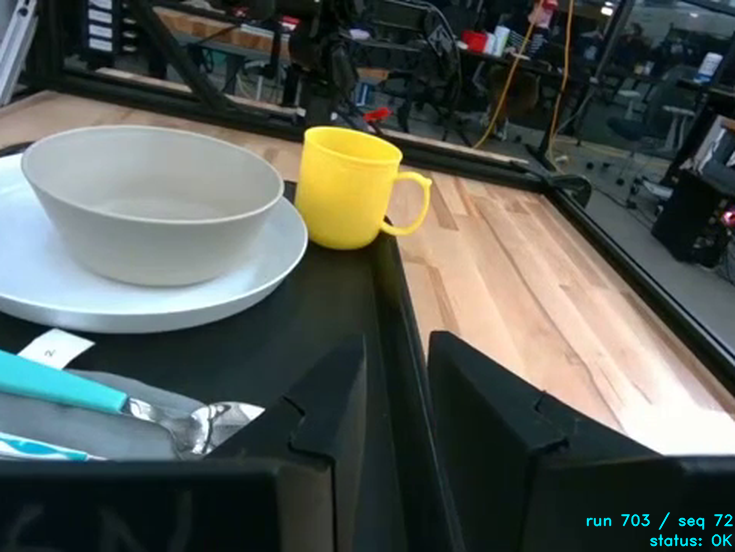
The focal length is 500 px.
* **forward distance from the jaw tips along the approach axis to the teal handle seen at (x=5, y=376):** 11 centimetres.
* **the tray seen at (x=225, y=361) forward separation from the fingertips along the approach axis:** 17 centimetres.
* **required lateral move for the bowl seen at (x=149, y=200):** Left.
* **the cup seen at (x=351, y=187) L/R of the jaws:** Left.
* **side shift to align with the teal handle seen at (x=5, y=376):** Left: 18 centimetres.
